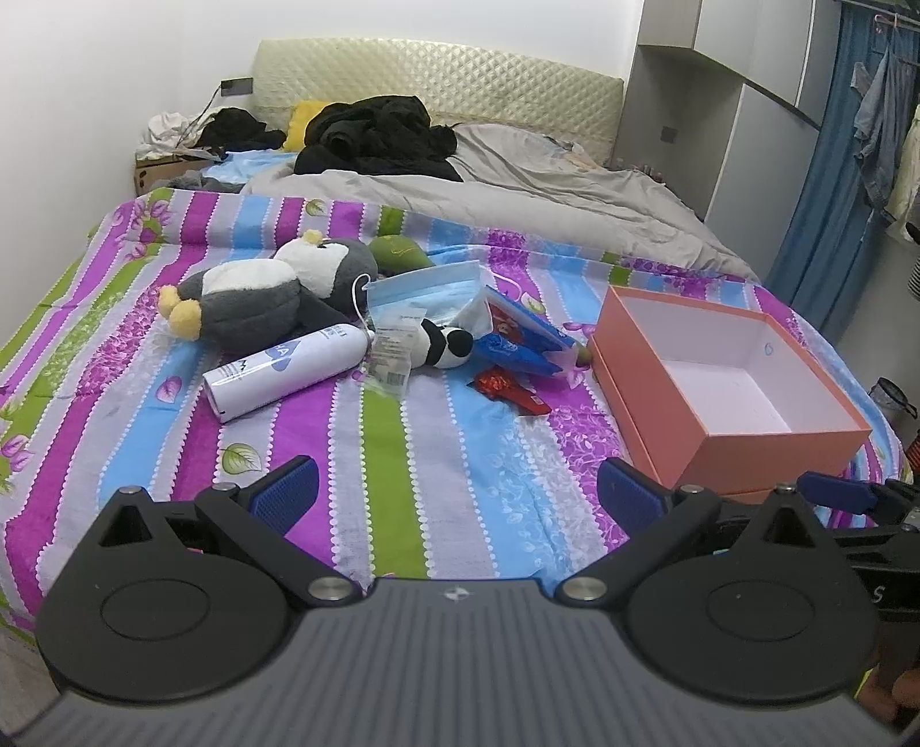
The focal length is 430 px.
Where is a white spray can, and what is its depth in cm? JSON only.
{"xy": [250, 382], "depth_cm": 43.3}
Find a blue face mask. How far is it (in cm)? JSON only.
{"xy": [448, 291], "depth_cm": 63.2}
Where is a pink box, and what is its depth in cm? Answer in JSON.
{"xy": [713, 395], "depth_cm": 59.5}
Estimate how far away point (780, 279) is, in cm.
207.9
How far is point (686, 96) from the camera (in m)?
1.827
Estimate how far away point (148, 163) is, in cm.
134.6
